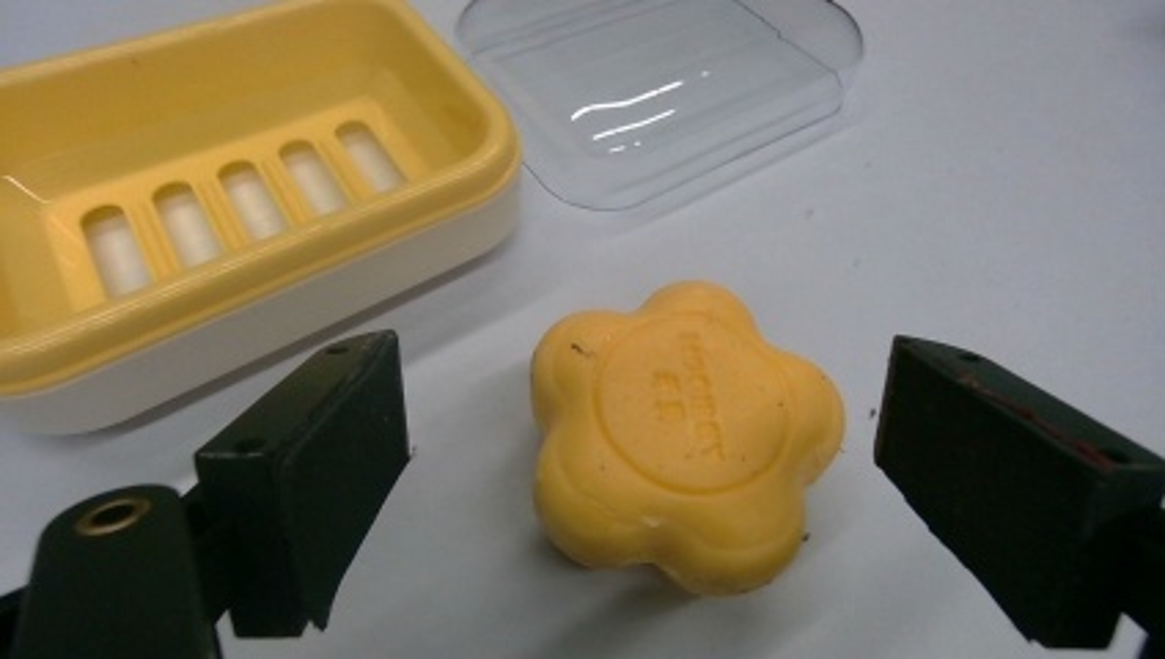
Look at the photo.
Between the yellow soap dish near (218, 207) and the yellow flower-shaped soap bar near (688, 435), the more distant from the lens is the yellow soap dish.
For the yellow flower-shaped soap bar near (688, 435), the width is 2.3 inches.
